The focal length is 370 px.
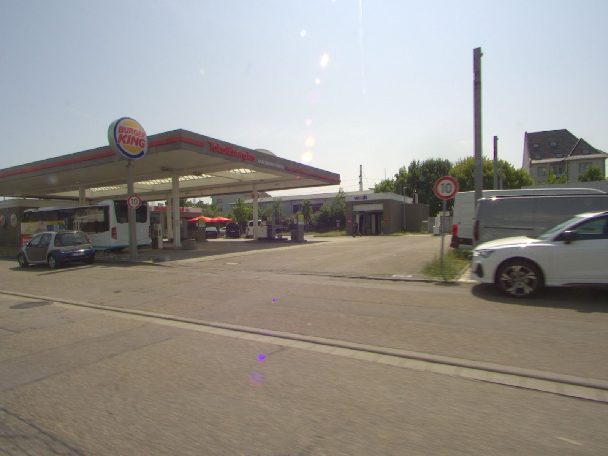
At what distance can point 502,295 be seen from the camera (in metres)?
7.75

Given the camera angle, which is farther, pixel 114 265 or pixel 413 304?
pixel 114 265

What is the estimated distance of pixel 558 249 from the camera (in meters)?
7.09

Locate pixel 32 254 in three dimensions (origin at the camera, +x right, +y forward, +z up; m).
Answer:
(-11.46, 15.11, -1.08)

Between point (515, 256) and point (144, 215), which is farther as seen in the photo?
point (144, 215)

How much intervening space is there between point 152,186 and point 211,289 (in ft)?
97.2

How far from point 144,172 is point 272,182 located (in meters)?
10.4

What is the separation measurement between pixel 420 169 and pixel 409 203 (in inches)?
873

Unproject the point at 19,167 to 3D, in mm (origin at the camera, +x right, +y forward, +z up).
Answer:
(-19585, 24705, 4047)

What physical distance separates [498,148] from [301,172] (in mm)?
14660

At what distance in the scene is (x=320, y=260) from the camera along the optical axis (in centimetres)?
1467

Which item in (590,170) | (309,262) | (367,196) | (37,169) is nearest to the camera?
(309,262)

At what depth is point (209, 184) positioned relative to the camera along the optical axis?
32.4 metres

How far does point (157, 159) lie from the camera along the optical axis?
20.6m

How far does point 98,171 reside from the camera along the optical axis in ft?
78.4

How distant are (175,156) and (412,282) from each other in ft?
49.7

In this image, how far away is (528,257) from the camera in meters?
7.27

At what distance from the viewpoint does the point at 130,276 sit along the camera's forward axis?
11591 millimetres

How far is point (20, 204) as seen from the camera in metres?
35.3

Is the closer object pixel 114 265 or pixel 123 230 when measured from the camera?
pixel 114 265

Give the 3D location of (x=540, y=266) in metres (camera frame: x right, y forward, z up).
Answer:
(4.52, 7.40, -0.72)

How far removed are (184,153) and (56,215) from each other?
11760 mm

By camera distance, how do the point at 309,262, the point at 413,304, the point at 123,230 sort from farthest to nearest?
the point at 123,230
the point at 309,262
the point at 413,304
